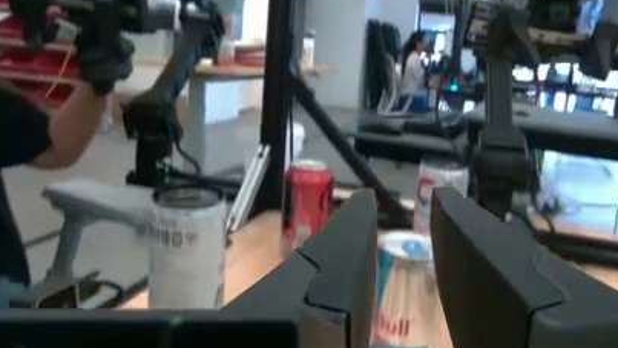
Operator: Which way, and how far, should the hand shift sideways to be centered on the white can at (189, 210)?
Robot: left: 13.2 centimetres
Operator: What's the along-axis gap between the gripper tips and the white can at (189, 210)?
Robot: ~20.9 centimetres
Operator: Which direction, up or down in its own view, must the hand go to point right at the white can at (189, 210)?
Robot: down
